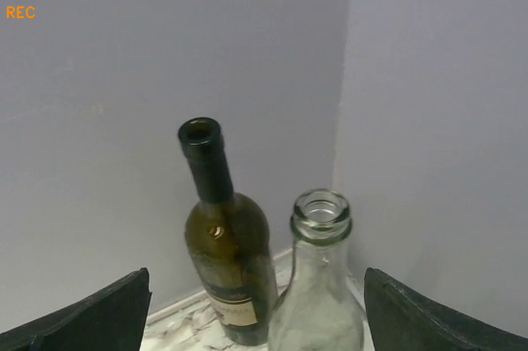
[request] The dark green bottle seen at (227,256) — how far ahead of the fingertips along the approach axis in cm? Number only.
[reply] 11
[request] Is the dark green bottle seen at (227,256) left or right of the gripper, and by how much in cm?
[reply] left by 3
